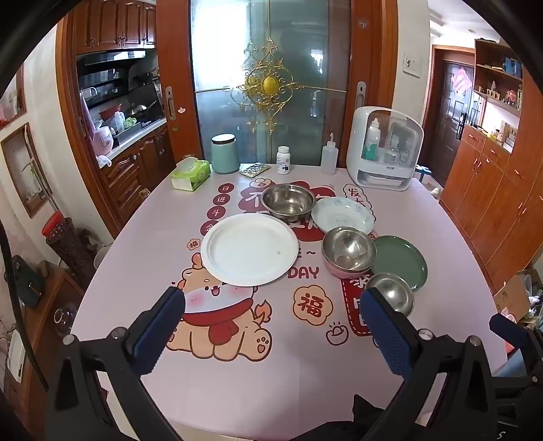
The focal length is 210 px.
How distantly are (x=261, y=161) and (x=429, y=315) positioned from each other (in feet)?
2.742

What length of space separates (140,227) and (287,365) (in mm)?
560

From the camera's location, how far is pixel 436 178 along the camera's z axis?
91.97 inches

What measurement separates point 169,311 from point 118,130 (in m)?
1.848

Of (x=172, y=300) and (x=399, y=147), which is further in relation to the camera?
(x=399, y=147)

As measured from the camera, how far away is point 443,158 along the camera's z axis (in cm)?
212.5

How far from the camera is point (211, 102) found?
0.708 meters

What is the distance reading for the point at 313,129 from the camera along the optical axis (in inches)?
30.46

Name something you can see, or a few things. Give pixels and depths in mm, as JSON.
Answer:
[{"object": "pink bowl", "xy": [341, 273], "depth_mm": 390}, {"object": "large white plate", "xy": [249, 249], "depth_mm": 498}, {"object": "pill bottle", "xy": [283, 159], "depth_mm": 733}, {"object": "small steel bowl", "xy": [390, 293], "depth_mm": 356}, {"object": "squeeze bottle", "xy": [329, 156], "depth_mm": 730}, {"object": "big steel bowl", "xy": [288, 202], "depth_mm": 617}]

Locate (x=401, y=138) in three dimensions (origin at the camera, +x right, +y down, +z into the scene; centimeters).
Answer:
(47.7, -33.3, 59.2)

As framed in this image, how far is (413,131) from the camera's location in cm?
55.3

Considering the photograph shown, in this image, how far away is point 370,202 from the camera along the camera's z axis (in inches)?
25.38

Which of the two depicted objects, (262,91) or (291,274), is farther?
(262,91)

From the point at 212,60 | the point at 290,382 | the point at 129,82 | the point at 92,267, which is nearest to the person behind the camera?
the point at 290,382

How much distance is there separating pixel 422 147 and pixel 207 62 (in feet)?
10.996

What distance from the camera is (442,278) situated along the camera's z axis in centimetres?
40.7

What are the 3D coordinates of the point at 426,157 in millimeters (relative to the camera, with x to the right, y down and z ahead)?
(2541, -1190, 2547)

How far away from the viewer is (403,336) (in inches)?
2.51
